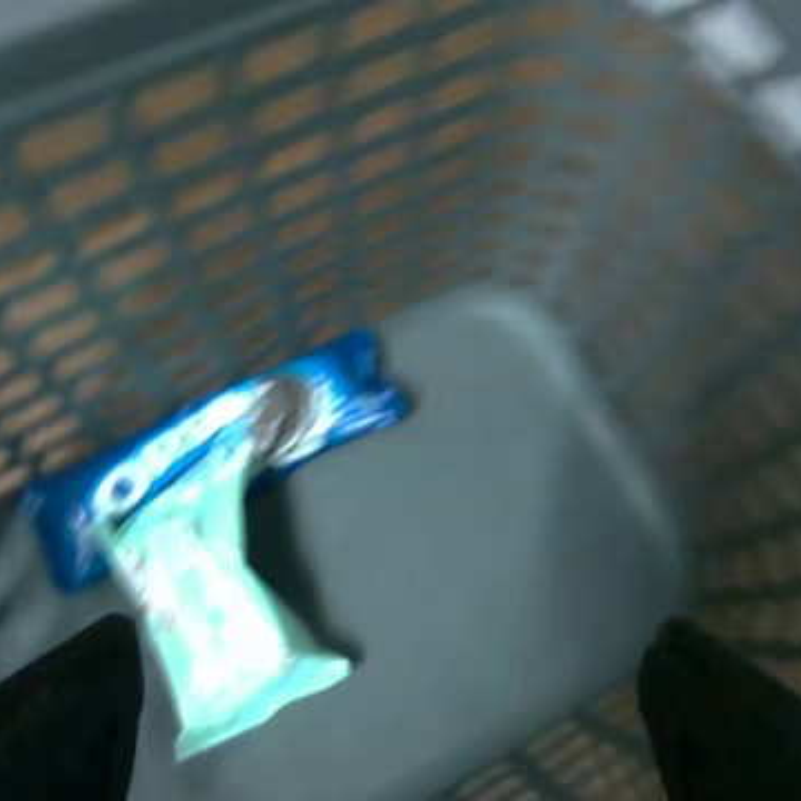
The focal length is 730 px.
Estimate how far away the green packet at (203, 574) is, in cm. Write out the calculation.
True size ≈ 12.1 cm
Opposite edges: (167, 490), (266, 719)
Apparent size = √((266 − 167)² + (719 − 490)²) = 249 px
Distance from the camera = focal length × true size / apparent size = 730 × 12.1 / 249 = 35.5 cm
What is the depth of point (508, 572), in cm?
38.0
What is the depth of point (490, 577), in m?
0.379
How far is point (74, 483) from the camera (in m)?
0.369
